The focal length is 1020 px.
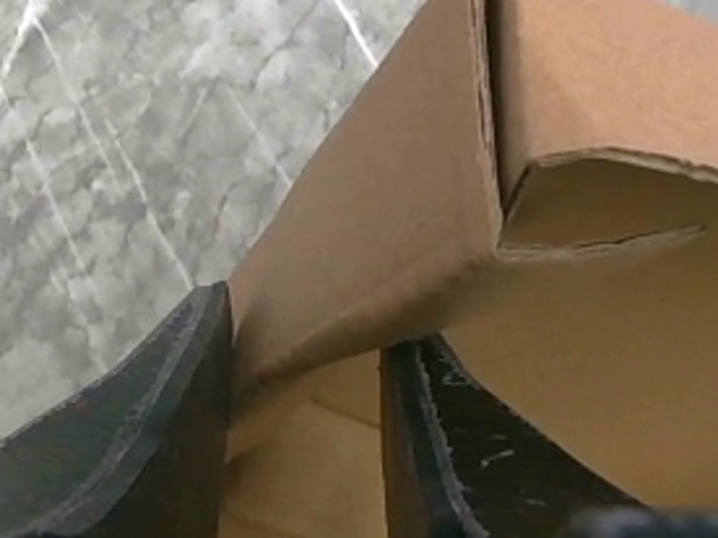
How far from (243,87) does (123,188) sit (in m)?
0.043

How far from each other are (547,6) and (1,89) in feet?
0.511

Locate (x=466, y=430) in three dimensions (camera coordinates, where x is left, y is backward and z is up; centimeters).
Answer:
(-1.0, -9.6, -1.5)

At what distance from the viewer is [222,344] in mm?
129

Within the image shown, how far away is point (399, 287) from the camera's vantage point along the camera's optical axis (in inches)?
4.72

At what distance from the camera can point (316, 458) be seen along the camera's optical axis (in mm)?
209

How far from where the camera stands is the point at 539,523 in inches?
2.87

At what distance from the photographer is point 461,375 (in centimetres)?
11.2

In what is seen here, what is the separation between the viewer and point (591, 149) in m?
0.097

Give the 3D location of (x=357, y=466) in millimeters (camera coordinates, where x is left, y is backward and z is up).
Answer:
(0, -213, -40)

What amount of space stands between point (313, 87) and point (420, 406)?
0.167 m

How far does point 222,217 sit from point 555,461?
0.153m

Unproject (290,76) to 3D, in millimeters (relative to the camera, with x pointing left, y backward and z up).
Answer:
(17, -256, 49)

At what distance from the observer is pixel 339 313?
0.132 metres

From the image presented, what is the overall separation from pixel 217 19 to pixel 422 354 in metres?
0.162

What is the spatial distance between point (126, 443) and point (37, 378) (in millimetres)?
118

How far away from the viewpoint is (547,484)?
0.272 ft

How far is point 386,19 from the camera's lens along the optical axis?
0.909 feet
